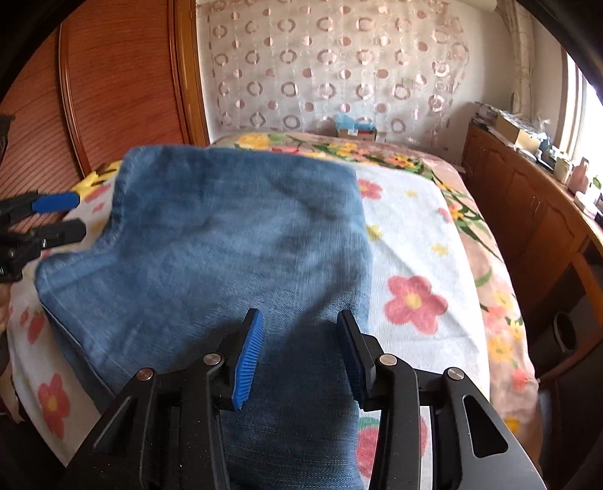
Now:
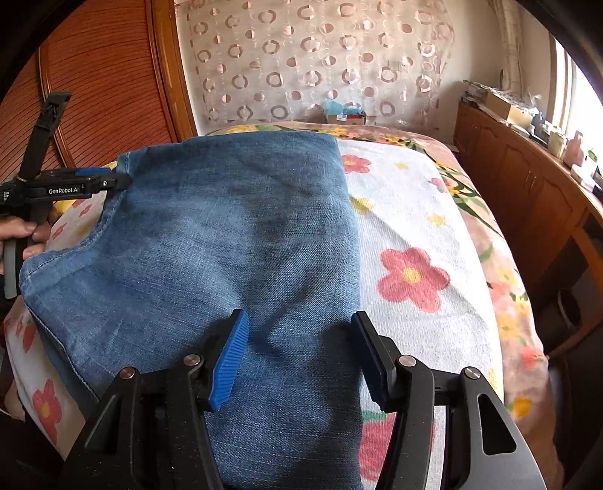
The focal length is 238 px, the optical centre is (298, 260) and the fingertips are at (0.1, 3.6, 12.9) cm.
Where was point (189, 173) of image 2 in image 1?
[214, 182]
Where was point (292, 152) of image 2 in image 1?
[318, 179]
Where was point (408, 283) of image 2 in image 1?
[411, 308]
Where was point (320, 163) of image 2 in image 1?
[343, 192]
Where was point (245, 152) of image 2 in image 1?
[274, 173]
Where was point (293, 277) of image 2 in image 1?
[313, 290]
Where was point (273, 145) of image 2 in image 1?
[301, 170]
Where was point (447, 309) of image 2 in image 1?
[443, 332]
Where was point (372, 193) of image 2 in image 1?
[382, 220]
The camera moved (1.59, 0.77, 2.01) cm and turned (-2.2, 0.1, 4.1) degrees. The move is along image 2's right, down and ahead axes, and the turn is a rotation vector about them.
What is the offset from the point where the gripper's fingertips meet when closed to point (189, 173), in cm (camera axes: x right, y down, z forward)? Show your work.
Match in image 1: (214, 182)
Lens distortion: too large to triangulate
Estimated depth ≈ 20.5 cm
Right of the camera ≈ -10.7 cm
Down from the camera ≈ -8.6 cm
Offset = (right, down, depth) - fingertips = (-10.7, -8.6, 20.5) - (0.1, 3.6, 12.9) = (-10.8, -12.2, 7.6) cm
Would the fingertips close on that exact spot? no
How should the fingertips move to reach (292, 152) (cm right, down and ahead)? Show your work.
Match in image 1: (318, 179)
Lens distortion: too large to triangulate
Estimated depth ≈ 20.7 cm
Right of the camera ≈ -0.6 cm
Down from the camera ≈ -10.1 cm
Offset = (right, down, depth) - fingertips = (-0.6, -10.1, 20.7) - (0.1, 3.6, 12.9) = (-0.7, -13.7, 7.8) cm
Would the fingertips close on that exact spot? no
